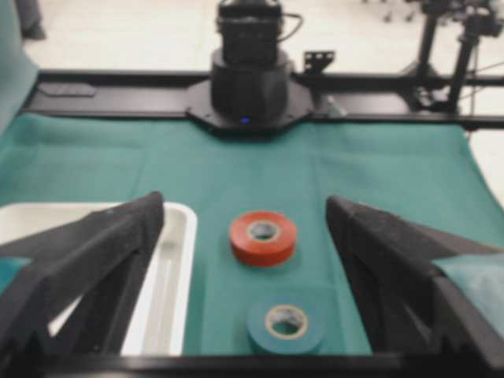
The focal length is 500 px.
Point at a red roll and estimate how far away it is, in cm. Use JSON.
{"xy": [261, 235], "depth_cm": 58.4}
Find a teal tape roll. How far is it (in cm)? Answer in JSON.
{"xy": [286, 324], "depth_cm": 47.8}
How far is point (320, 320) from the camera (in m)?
0.463
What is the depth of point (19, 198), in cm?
63.9
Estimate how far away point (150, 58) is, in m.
3.326
